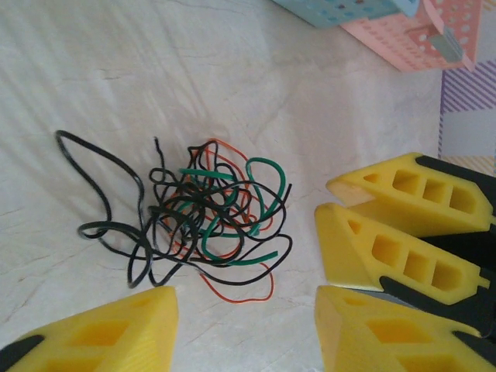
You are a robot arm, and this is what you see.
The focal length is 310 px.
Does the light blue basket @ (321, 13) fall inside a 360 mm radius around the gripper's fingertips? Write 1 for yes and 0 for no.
1
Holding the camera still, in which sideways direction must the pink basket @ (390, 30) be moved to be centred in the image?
left
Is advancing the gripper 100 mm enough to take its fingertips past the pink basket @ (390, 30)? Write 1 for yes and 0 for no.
0
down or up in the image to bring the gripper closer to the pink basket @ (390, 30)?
up
